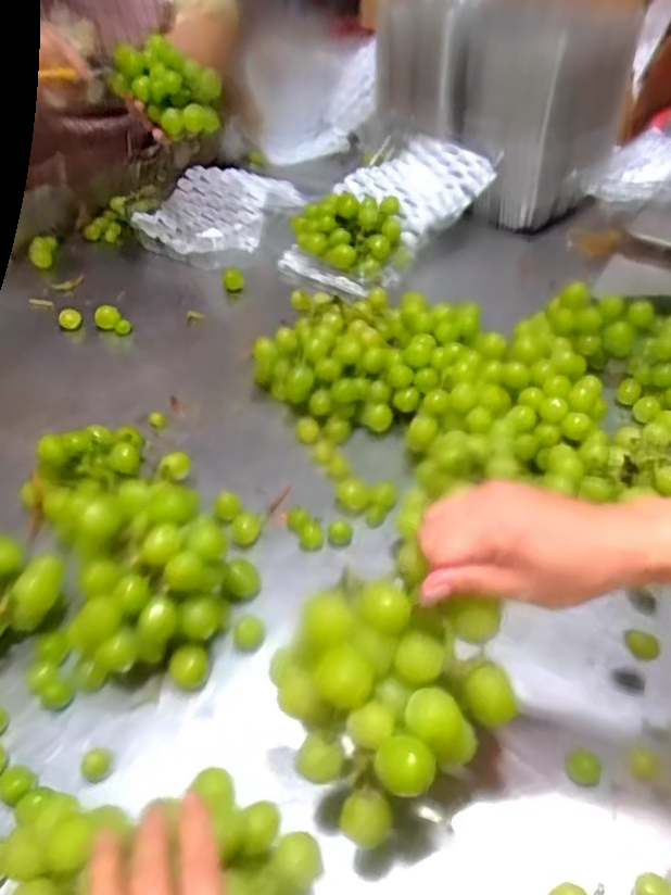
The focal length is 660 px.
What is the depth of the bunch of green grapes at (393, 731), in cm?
34.8
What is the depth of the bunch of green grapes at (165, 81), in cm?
78.2
